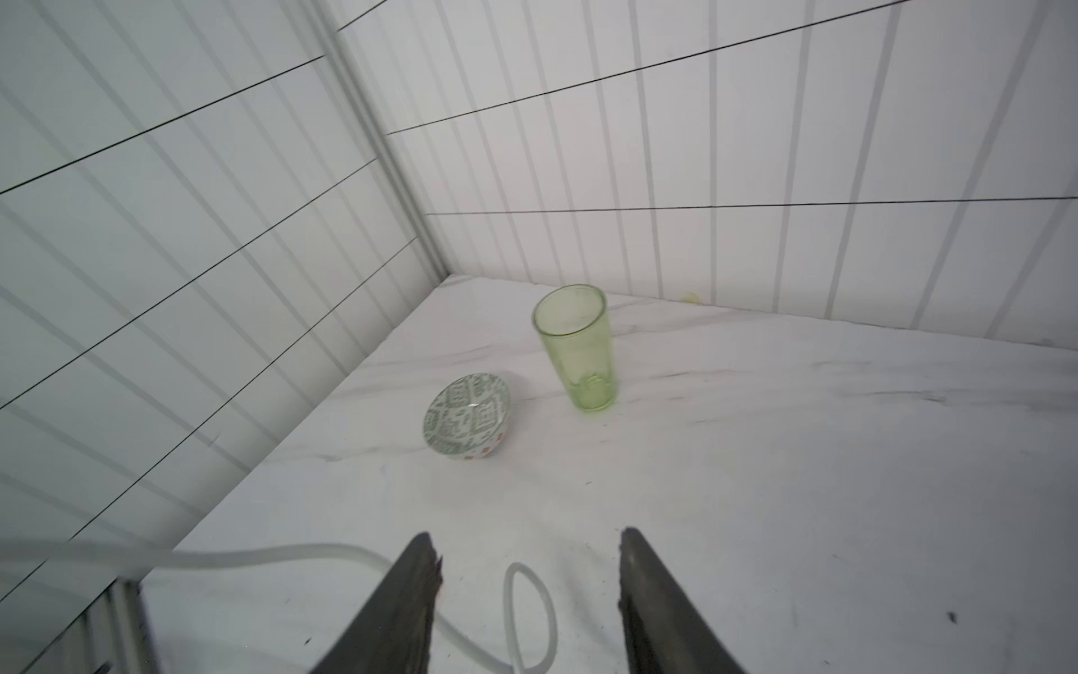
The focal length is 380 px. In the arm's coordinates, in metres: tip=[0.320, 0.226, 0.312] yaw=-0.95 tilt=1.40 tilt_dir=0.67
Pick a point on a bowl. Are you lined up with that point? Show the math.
Bowl: at (466, 419)
Going straight down, the gripper lands: below the image
Error right in the image ~ -0.171 m
Error up in the image ~ 0.306 m
Image right, in the arm's axes = (cos(yaw), sin(yaw)) = (cos(-0.95), sin(-0.95)) = (0.582, -0.813)
Image up, in the arm's axes = (-sin(yaw), cos(yaw)) = (0.813, 0.582)
Move = error right * image right + error up * image up = -0.171 * (0.582, -0.813) + 0.306 * (0.813, 0.582) = (0.149, 0.317) m
Goal = tip + move = (0.320, 0.226) + (0.149, 0.317) = (0.469, 0.543) m
Distance to move = sqrt(0.149**2 + 0.317**2) = 0.350 m
Lined up (within 0.02 m)? 0.350 >= 0.02, so no
